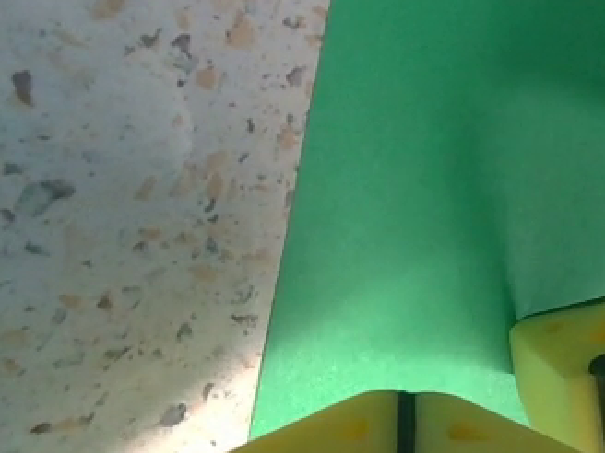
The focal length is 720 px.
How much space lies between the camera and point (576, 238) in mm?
131

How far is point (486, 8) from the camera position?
107 millimetres

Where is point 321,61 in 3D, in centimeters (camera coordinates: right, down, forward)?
(0.3, -2.2, 9.6)

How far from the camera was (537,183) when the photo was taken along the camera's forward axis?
0.405 feet

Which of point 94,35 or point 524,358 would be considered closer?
point 94,35

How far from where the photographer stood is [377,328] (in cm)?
11.6

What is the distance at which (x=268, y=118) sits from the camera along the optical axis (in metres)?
0.094

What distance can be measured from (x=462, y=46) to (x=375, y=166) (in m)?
0.023

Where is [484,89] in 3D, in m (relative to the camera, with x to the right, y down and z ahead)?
(0.029, -0.022, 0.112)

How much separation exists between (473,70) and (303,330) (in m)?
0.048

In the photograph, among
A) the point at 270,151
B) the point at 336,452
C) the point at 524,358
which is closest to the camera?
the point at 336,452

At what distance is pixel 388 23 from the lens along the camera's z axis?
99 mm

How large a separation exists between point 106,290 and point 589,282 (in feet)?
0.300

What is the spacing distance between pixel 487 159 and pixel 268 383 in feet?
0.163

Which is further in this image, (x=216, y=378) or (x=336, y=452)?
(x=216, y=378)

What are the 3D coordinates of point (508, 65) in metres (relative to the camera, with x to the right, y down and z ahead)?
(0.034, -0.026, 0.113)

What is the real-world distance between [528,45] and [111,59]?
6.8 centimetres

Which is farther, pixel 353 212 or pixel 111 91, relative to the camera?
pixel 353 212

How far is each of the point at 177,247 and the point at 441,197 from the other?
44 mm

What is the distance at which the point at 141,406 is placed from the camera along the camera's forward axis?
9.8 cm

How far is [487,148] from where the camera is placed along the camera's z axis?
0.379 ft

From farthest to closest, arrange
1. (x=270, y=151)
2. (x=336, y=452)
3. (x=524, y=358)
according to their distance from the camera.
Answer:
(x=524, y=358) → (x=270, y=151) → (x=336, y=452)

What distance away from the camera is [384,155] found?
0.106 meters
